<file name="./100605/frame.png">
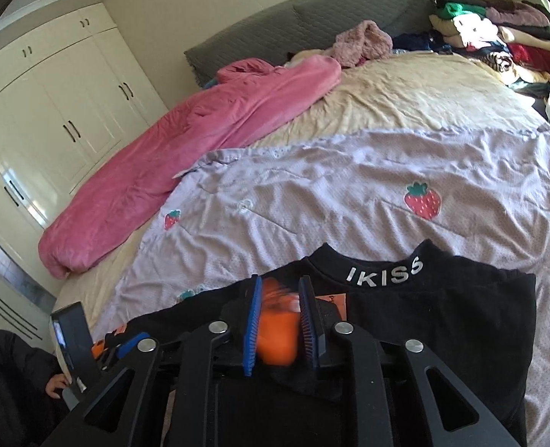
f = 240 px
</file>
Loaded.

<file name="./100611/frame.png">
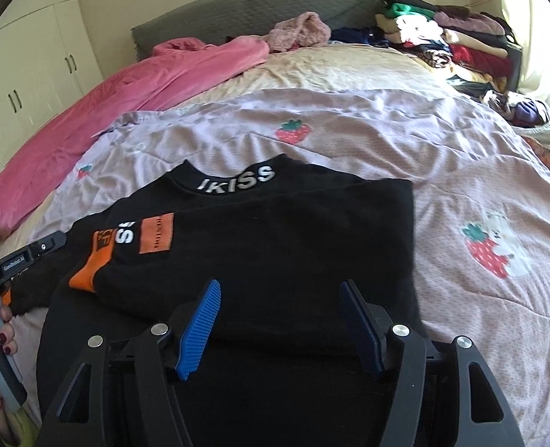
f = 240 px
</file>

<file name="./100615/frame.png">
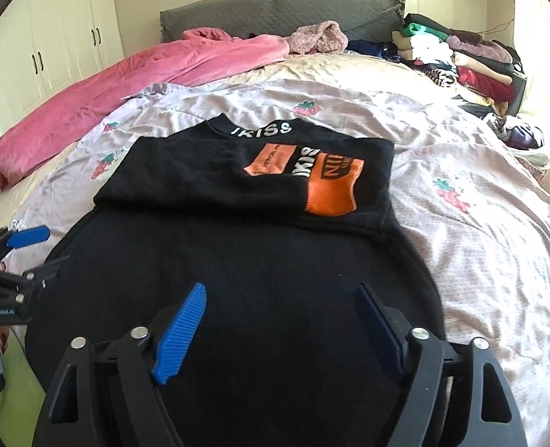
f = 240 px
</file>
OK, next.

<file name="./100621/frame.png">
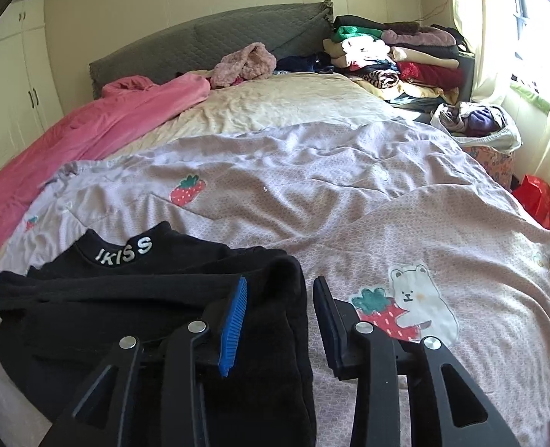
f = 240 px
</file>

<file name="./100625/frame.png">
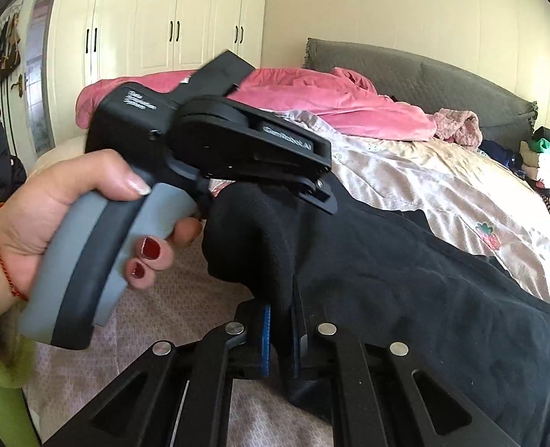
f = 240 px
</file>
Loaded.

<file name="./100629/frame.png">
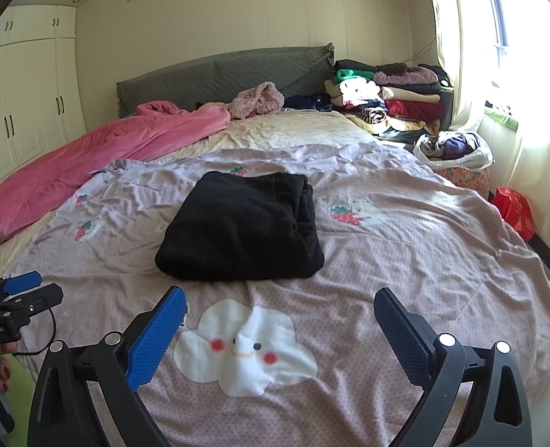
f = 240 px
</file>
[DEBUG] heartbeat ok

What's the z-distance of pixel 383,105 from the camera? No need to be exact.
About 141 centimetres
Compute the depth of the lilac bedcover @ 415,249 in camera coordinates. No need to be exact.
About 28 centimetres
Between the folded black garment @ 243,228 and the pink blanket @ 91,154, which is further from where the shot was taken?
The pink blanket
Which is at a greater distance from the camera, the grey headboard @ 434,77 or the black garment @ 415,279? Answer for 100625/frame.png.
The grey headboard
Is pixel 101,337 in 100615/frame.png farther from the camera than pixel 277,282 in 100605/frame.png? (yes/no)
No
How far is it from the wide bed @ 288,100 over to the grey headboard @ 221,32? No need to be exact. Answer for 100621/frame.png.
About 129 centimetres
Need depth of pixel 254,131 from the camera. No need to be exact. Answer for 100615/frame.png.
About 34 centimetres
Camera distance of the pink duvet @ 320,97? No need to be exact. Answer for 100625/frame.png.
About 72 centimetres
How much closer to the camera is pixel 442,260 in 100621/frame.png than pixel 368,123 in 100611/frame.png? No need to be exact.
10 centimetres
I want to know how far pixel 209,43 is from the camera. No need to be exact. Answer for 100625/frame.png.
About 178 centimetres
